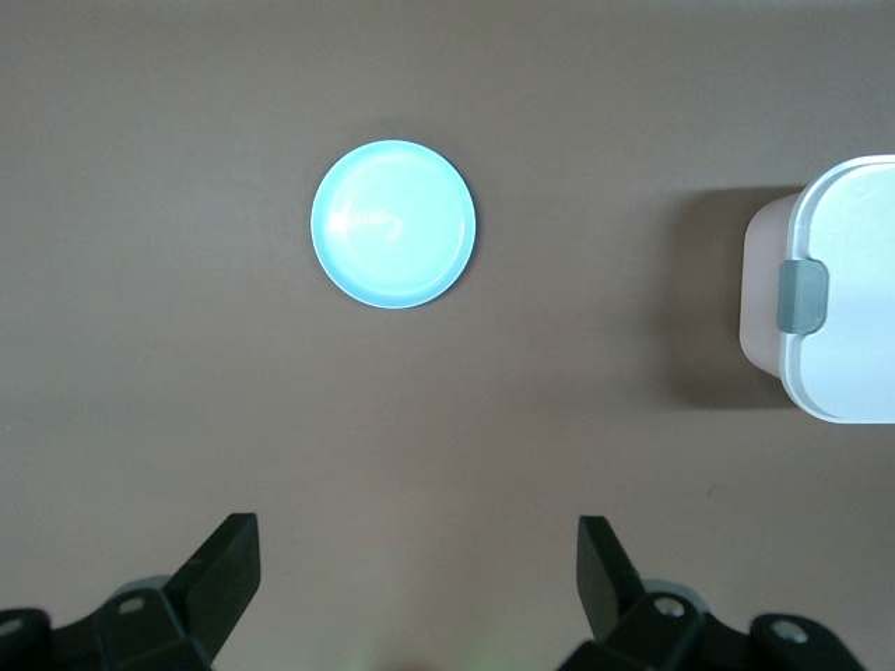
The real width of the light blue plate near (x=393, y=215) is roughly 18.5 centimetres.
